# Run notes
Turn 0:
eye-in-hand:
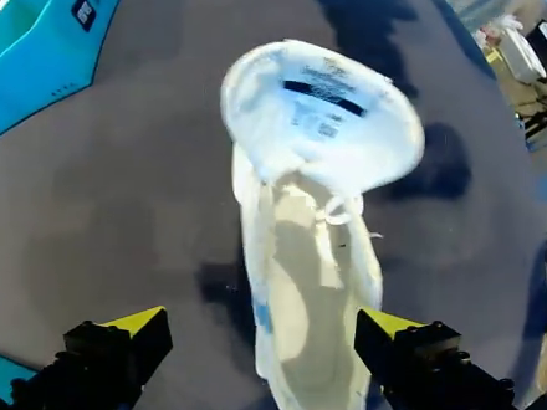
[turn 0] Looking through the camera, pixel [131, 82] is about twenty-eight centimetres away.
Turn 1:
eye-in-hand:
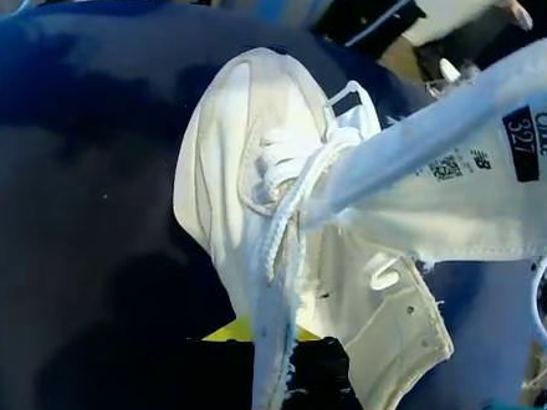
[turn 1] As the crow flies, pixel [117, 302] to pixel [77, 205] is ten centimetres.
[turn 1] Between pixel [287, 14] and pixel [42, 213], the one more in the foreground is pixel [42, 213].
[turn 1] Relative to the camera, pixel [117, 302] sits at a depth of eighteen centimetres.
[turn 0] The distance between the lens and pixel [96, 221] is twenty-four centimetres.
